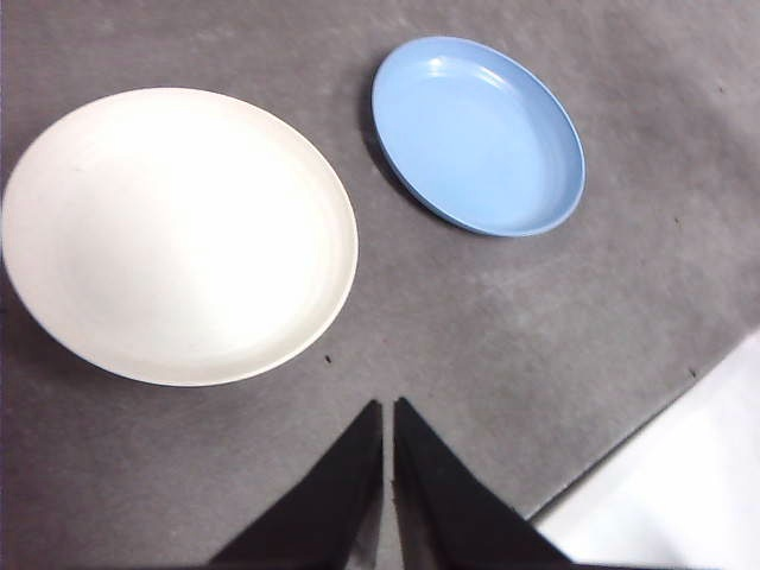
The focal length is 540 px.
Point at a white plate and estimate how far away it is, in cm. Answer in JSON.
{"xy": [179, 235], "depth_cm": 34.2}
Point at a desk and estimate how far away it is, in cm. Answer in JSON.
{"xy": [475, 344], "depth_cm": 39.9}
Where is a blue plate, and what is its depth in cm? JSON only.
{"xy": [477, 133], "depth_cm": 48.3}
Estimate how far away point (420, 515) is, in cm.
8.3
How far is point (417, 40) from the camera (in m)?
0.47
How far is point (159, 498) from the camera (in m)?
0.29
